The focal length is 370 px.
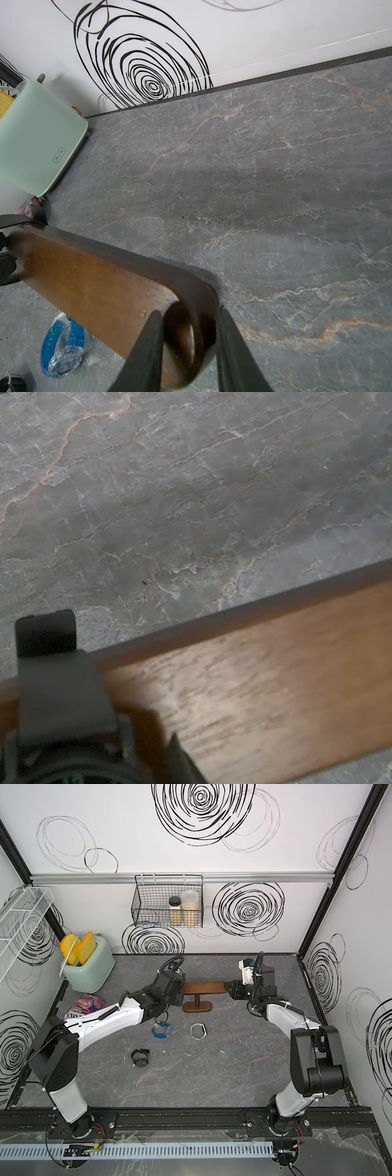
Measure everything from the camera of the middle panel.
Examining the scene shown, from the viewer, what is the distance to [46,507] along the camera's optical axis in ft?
0.948

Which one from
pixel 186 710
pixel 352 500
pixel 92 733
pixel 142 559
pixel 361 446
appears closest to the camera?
pixel 92 733

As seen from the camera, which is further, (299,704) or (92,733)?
(299,704)

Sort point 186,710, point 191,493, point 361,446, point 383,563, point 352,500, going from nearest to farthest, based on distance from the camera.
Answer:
point 186,710 < point 383,563 < point 191,493 < point 352,500 < point 361,446

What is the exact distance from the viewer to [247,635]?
11.3cm

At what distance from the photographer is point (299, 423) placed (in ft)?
1.223

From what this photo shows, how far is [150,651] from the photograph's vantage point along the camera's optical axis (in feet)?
0.346

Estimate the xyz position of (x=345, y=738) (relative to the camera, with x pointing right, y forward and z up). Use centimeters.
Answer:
(3.8, 12.2, -3.9)

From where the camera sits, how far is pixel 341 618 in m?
0.123

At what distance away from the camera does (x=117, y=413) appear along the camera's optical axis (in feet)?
1.116

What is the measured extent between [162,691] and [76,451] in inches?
10.80

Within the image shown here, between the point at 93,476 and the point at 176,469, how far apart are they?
7.3 centimetres

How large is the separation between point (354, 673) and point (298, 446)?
281 millimetres

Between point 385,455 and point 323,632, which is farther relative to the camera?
point 385,455

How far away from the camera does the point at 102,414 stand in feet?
1.102

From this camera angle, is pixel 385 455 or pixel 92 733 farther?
pixel 385 455

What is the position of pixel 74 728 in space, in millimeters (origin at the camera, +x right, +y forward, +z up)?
(-26, 75, -28)

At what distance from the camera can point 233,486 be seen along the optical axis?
0.333 meters

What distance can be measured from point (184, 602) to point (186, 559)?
0.111 feet

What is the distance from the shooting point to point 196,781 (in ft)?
0.278

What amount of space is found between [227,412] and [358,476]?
12.3 centimetres

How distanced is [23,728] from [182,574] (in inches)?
8.90

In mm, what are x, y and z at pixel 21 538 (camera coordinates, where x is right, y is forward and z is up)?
(-143, 274, 37)
